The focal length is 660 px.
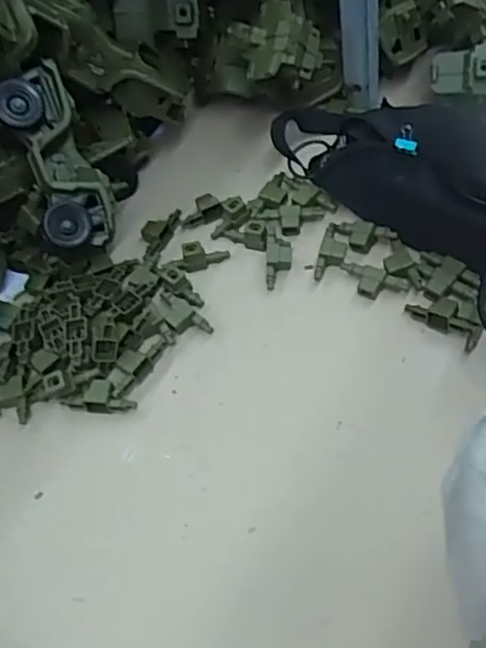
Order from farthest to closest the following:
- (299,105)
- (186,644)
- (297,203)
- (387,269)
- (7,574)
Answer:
1. (299,105)
2. (297,203)
3. (387,269)
4. (7,574)
5. (186,644)

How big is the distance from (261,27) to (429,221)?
10.20 inches

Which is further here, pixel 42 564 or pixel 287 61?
pixel 287 61

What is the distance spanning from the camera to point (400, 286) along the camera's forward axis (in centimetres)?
60.9

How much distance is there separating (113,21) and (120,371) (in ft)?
1.302

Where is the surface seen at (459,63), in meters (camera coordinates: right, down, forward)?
(0.229, -0.276, 0.692)

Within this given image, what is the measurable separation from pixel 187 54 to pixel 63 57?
0.592ft

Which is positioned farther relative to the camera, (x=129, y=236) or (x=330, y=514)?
(x=129, y=236)

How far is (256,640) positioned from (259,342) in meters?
0.247

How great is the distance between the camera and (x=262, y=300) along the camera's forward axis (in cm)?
62.6

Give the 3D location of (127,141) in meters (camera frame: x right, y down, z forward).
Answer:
(-0.116, -0.185, 0.689)

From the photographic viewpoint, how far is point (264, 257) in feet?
2.168

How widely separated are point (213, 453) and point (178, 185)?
318mm

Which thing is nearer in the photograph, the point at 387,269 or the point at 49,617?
the point at 49,617

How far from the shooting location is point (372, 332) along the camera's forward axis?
0.590 metres

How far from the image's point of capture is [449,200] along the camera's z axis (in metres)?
0.562

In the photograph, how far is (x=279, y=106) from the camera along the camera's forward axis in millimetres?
772

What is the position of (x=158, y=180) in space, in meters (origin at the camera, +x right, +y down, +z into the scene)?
(-0.091, -0.156, 0.735)

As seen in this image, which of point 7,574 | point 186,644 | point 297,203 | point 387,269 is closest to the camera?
point 186,644

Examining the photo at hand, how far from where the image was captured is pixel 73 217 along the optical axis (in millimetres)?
631

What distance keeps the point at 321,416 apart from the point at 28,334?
282 mm

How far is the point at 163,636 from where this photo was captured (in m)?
0.477

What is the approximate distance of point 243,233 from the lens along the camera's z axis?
67.2 cm
